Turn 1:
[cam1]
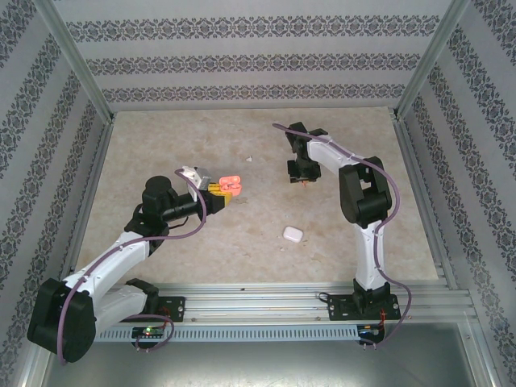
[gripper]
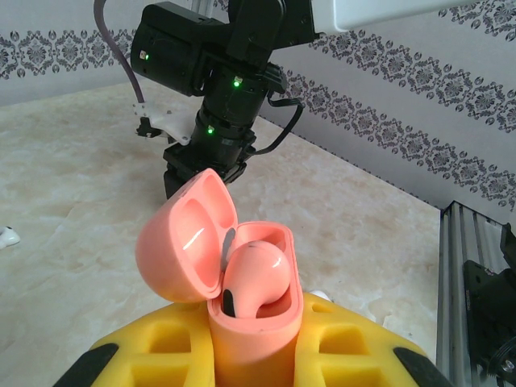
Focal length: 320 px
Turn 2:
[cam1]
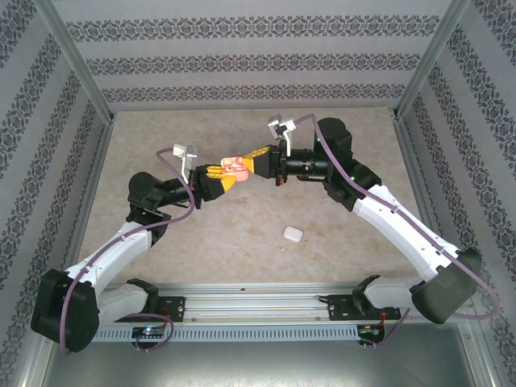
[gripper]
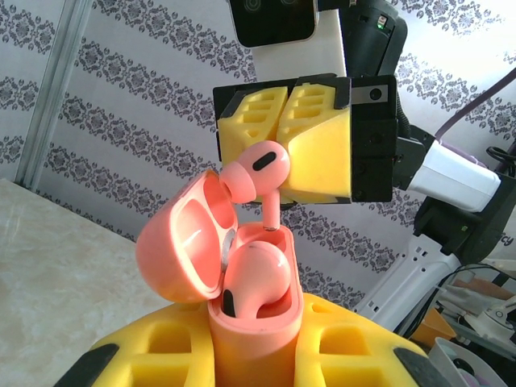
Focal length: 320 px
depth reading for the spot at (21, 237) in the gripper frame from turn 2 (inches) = 23
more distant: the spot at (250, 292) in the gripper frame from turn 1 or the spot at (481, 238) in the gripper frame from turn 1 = spot at (481, 238) in the gripper frame from turn 1
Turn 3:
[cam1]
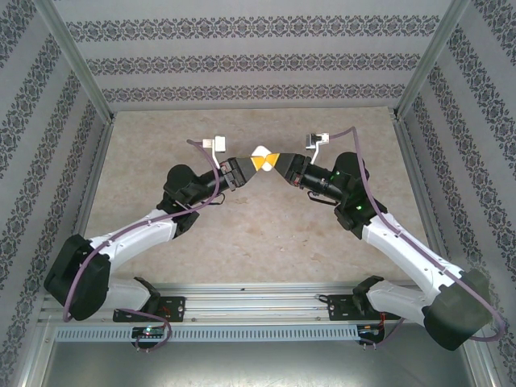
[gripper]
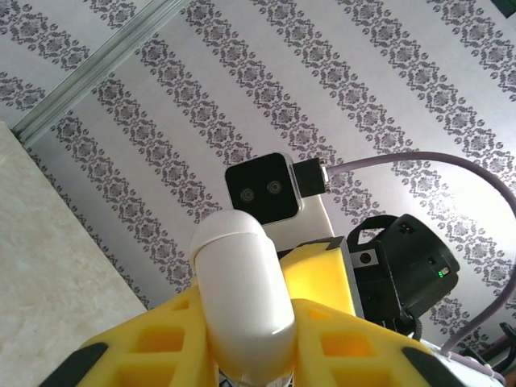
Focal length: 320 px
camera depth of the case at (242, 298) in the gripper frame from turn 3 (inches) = 3
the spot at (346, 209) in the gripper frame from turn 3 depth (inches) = 27
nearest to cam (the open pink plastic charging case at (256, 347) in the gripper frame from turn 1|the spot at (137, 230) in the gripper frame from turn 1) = open pink plastic charging case at (256, 347) in the gripper frame from turn 1
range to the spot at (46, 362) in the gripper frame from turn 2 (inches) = 16
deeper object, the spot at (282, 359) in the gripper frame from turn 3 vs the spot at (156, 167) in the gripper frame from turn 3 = spot at (156, 167) in the gripper frame from turn 3
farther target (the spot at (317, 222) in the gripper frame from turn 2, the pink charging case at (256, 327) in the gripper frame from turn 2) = spot at (317, 222) in the gripper frame from turn 2
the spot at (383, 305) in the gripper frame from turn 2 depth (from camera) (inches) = 18
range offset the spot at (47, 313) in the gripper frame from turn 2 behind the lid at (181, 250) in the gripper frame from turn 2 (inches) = 16
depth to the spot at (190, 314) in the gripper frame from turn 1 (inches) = 3
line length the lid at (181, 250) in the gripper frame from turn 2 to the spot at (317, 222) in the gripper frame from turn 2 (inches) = 29
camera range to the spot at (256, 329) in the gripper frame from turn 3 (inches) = 3
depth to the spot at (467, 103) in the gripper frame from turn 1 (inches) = 24
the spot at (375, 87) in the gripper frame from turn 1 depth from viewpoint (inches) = 27
